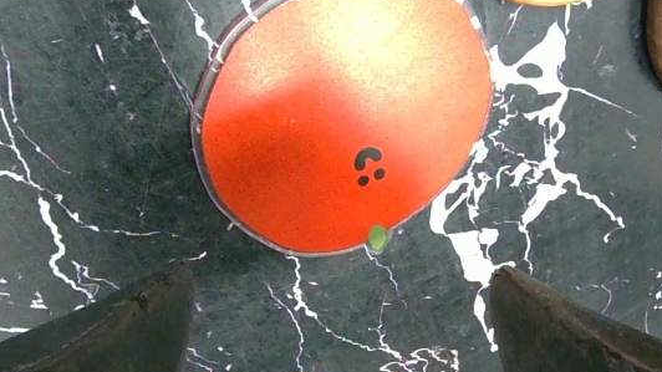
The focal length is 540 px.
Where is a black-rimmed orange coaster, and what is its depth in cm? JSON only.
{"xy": [345, 92], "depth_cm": 14.7}
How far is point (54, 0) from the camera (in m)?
0.116
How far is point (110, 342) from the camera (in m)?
0.096
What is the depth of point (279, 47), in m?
0.135
